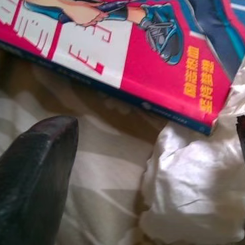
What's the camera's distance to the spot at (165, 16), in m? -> Approx. 0.142 m.
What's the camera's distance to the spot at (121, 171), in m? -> Approx. 0.143 m.
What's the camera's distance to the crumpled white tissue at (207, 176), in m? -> Approx. 0.112 m.
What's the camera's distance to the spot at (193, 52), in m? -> Approx. 0.131 m.
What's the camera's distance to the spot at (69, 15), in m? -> Approx. 0.158 m.
